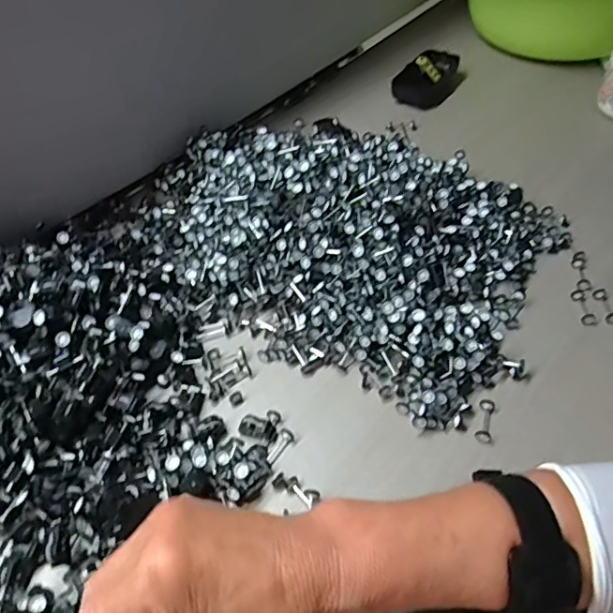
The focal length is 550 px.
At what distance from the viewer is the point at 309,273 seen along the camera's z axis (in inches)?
17.81

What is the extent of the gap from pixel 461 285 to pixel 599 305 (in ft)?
0.369

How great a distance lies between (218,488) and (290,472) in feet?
0.159

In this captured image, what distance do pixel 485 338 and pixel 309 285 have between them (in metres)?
0.145

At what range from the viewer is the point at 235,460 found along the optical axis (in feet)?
1.229

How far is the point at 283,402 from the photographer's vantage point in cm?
41.2

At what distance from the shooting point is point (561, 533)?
0.263m

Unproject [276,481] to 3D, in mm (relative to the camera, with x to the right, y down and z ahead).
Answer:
(-20, 118, 372)

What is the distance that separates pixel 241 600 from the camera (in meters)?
0.223

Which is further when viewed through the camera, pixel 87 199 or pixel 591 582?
pixel 87 199

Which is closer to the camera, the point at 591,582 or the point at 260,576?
the point at 260,576

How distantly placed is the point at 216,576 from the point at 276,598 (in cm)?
2.7

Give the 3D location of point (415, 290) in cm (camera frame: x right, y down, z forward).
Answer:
(8.4, -1.3, 42.2)

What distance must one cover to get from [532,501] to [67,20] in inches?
24.50

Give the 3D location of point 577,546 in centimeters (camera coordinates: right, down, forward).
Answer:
(12.9, 11.4, 26.2)

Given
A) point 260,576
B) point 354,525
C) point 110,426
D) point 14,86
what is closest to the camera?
point 260,576

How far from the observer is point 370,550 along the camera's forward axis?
0.803 ft

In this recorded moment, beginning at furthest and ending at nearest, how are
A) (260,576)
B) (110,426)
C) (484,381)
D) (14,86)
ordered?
(14,86) > (484,381) > (110,426) > (260,576)

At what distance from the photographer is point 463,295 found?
0.463 m

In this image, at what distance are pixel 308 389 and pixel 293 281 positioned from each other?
9.0cm

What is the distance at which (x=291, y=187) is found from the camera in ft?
1.572

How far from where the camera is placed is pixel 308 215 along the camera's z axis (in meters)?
0.475
